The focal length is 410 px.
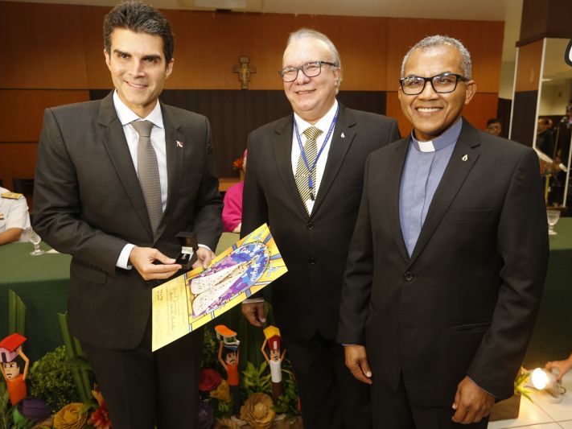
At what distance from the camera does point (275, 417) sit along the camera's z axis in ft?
7.49

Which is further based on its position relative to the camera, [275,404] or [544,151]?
[544,151]

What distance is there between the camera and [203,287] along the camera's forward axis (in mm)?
1384

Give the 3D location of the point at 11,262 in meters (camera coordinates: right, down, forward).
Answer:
(-1.57, 0.28, 2.39)

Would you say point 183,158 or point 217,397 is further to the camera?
point 217,397

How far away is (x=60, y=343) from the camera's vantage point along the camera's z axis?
2217 millimetres

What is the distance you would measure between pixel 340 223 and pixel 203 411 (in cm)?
127

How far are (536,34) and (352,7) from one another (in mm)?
2852

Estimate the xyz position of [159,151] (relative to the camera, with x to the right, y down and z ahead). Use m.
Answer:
(-0.44, -0.22, 1.46)

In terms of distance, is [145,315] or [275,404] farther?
[275,404]

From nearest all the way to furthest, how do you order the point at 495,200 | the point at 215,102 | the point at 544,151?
1. the point at 495,200
2. the point at 544,151
3. the point at 215,102

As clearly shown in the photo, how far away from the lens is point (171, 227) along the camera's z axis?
1451 millimetres

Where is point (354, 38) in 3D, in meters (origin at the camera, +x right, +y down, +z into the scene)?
(1.17, -3.00, 7.05)

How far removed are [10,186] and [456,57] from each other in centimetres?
722

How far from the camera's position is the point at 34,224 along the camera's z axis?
1.37m

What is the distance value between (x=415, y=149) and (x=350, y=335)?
26.4 inches

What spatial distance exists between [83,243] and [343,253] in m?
0.92

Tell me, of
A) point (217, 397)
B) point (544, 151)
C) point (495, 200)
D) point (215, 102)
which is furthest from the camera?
point (215, 102)

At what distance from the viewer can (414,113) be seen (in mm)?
1259

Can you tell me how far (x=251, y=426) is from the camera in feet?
7.41

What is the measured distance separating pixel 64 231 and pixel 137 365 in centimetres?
53

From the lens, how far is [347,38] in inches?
276

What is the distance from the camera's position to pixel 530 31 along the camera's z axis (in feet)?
15.2
